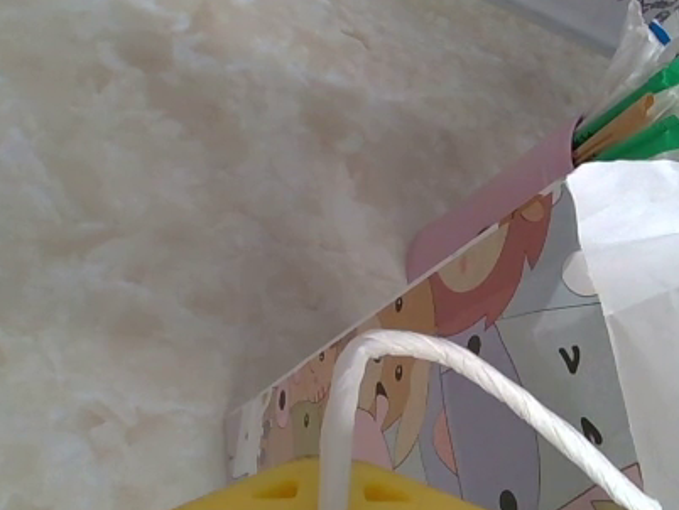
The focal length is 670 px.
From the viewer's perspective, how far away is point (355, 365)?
8.9cm

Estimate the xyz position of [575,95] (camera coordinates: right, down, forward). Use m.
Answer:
(0.228, -0.155, 0.645)

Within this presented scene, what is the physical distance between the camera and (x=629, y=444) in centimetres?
12.5

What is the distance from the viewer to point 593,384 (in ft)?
0.436

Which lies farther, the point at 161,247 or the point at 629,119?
the point at 161,247

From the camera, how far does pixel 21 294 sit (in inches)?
13.38

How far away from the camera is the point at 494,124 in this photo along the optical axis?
1.871 ft

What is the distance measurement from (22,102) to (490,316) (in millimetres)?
330

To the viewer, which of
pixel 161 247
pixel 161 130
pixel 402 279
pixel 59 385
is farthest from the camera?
pixel 402 279

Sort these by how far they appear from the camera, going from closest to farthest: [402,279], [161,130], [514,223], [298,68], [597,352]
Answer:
[597,352]
[514,223]
[161,130]
[402,279]
[298,68]

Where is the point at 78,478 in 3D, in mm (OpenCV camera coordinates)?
(-126, 108, 319)

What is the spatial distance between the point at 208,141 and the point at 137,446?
196 millimetres

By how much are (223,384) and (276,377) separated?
32 mm

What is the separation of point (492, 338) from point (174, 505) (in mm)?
237

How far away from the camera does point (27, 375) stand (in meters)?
0.327

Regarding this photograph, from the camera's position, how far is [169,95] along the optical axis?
16.97 inches

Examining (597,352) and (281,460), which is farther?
(281,460)

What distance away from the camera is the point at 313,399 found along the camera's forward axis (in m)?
0.261

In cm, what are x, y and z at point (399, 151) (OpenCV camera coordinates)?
(4.5, -7.9, 50.5)

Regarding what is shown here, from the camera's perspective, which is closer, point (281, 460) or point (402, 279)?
point (281, 460)

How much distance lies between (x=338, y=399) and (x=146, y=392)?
288mm

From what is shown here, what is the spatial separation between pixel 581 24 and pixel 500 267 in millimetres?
645

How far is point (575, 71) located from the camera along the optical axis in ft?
2.172
